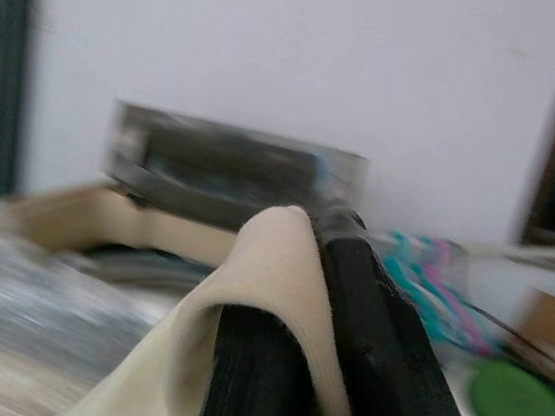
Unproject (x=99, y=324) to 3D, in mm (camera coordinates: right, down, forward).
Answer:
(-149, 97, 303)

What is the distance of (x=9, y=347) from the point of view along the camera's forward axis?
29.0 cm

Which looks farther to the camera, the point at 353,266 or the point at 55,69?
the point at 55,69

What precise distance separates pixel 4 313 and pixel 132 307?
0.108m

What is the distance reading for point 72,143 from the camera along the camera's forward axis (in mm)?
888

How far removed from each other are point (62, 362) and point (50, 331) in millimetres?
30

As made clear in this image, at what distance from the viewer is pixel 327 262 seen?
7.0 centimetres

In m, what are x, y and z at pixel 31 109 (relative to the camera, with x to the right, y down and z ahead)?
(-0.617, -0.247, 0.894)

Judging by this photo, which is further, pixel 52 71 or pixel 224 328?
pixel 52 71

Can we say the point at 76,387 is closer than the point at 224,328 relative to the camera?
No

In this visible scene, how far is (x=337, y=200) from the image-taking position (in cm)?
59.9

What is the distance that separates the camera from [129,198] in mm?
636

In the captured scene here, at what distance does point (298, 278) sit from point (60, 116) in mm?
1009

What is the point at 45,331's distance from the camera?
29.6 cm

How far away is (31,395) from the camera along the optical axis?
0.271 meters

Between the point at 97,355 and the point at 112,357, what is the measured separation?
0.012m

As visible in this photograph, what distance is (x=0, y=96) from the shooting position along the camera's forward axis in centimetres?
86.9

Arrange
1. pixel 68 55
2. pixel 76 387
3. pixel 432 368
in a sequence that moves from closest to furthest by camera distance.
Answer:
pixel 432 368
pixel 76 387
pixel 68 55

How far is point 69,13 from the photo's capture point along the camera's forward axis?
84.0cm

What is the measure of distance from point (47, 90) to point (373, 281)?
104.6cm

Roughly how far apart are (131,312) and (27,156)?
2.706ft

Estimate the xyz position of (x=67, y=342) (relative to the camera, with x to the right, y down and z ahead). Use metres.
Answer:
(-0.170, 0.109, 0.292)

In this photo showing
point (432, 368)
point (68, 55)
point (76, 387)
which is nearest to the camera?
point (432, 368)
